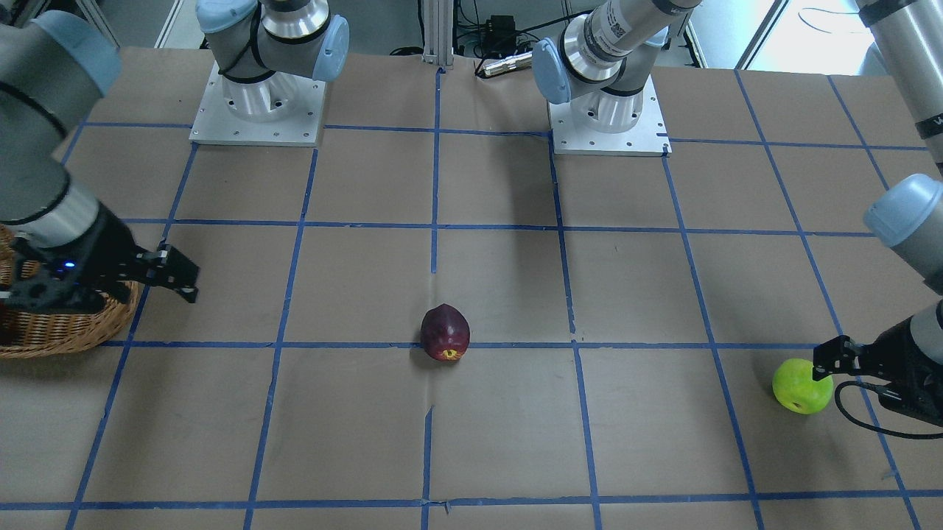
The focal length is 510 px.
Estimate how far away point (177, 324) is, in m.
0.851
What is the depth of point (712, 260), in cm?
95.6
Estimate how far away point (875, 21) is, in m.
0.594
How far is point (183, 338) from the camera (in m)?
0.836
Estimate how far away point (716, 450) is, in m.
0.792
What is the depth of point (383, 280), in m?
0.909
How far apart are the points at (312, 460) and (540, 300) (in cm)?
44.7
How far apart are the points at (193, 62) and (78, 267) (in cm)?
80.6
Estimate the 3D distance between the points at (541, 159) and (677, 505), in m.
0.672
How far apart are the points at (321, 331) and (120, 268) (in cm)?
32.7
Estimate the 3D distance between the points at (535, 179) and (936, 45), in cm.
61.4
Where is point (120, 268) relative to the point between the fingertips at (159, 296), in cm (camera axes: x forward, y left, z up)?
-8.7, -0.8, 3.7
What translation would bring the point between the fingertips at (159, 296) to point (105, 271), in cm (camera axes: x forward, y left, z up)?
-11.9, -1.4, 3.3
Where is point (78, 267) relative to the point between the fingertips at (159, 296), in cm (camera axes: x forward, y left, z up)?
-13.6, 0.2, 3.7
